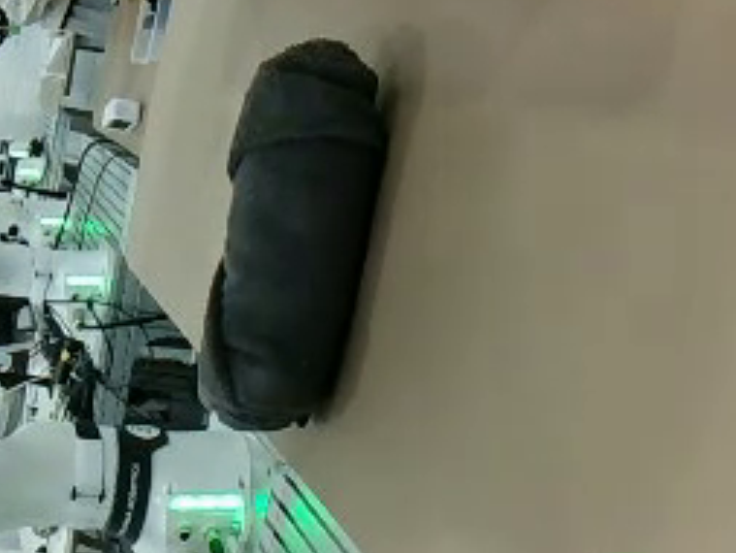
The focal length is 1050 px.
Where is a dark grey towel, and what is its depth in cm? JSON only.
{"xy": [298, 237], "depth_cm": 54.5}
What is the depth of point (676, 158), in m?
0.341
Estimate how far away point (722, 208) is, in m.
0.316
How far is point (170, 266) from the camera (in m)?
1.019
